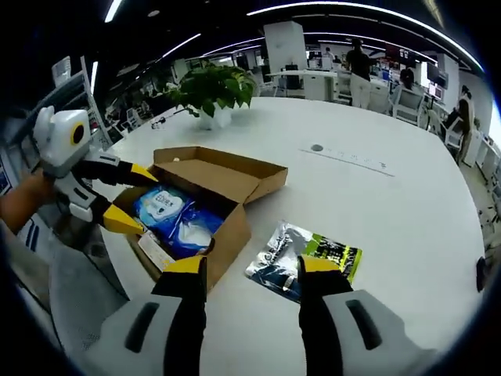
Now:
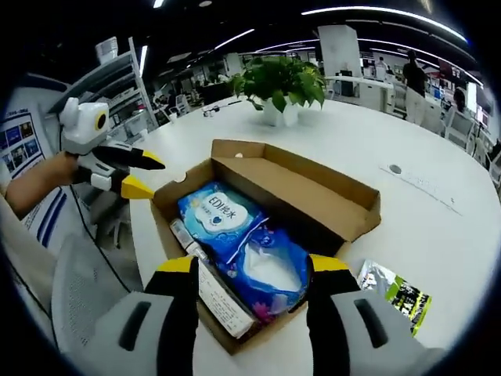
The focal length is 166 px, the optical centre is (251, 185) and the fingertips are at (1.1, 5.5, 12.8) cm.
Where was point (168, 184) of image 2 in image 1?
[124, 191]
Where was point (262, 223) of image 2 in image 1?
[190, 205]
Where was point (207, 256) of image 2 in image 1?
[157, 238]
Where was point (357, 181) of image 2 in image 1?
[266, 162]
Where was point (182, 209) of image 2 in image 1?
[137, 208]
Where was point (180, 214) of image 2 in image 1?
[136, 212]
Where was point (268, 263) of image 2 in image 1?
[194, 231]
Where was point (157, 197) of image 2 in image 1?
[116, 202]
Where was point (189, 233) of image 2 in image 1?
[144, 225]
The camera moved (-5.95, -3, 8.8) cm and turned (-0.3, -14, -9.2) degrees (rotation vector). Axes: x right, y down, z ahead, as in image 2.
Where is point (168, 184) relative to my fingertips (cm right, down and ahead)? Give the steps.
Match in image 1: (124, 191)
Lens distortion: too large to triangulate
Depth by eye ~ 28.9 cm
Right of the camera ~ -15.8 cm
Down from the camera ~ -0.1 cm
Offset = (right, down, depth) - fingertips = (-15.8, -0.1, 28.9) - (1.1, 5.5, 12.8) = (-16.9, -5.6, 16.1) cm
Is that point where the fingertips would close? no
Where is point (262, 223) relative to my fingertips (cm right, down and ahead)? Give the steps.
Match in image 1: (190, 205)
Lens distortion: too large to triangulate
Depth by eye ~ 22.9 cm
Right of the camera ~ 1.5 cm
Down from the camera ~ 5.4 cm
Offset = (right, down, depth) - fingertips = (1.5, 5.4, 22.9) - (1.1, 5.5, 12.8) = (0.4, -0.1, 10.1) cm
Is that point where the fingertips would close? no
